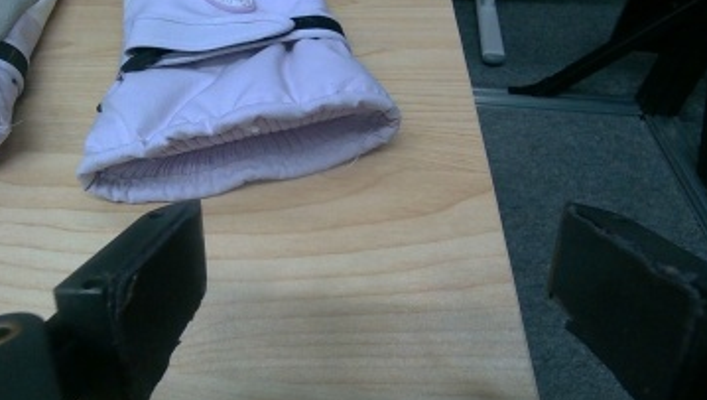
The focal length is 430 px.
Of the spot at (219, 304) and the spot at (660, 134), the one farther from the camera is the spot at (660, 134).
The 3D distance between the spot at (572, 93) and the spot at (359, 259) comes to 138.1 centimeters.
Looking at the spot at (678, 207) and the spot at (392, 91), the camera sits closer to the spot at (392, 91).
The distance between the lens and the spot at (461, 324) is 12.6 centimeters.
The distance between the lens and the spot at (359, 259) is 14.2 centimeters.
